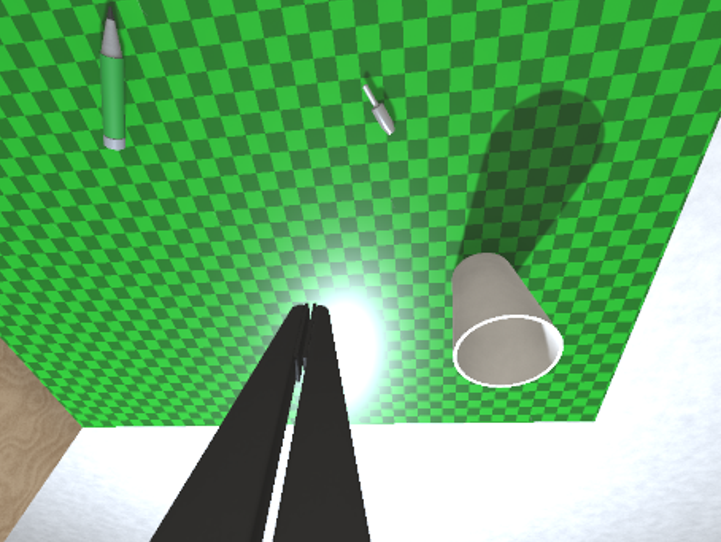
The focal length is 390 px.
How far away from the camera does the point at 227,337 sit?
0.47 m

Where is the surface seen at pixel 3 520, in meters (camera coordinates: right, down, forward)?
(-0.455, 0.318, 0.496)

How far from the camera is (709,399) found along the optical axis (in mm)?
1518

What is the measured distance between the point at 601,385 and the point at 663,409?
1473 mm

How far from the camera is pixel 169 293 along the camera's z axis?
432 millimetres

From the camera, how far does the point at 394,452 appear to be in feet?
6.12

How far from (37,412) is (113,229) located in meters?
0.36

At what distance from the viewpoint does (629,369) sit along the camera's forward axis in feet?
4.73

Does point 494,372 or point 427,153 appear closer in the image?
point 427,153

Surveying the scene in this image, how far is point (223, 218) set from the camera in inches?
14.65

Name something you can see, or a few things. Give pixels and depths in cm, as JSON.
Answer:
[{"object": "marker", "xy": [111, 86], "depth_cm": 29.2}, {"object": "plug", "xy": [380, 112], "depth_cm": 29.8}, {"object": "cup", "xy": [499, 340], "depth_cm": 36.9}]

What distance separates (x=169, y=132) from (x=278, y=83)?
0.10 meters

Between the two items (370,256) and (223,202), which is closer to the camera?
(223,202)

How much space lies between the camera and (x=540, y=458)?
182.8cm

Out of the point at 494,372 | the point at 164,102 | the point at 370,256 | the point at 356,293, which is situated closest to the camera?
the point at 164,102

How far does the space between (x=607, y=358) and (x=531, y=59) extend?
1.144 feet

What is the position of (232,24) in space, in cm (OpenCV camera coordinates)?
(-9.2, -17.6, 27.7)

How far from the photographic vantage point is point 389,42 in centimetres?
27.9
